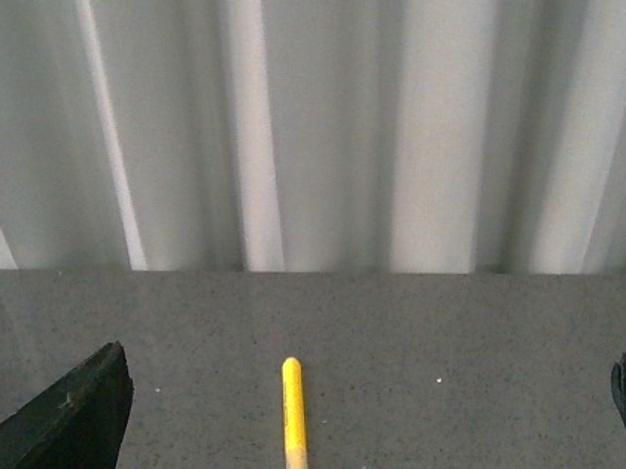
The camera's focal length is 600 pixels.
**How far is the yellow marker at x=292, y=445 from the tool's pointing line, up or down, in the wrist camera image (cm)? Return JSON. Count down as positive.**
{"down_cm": 28.3}

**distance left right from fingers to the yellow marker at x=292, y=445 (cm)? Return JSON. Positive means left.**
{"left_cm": 2.5}

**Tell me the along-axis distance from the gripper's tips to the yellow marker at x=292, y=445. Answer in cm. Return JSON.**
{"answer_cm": 22.0}

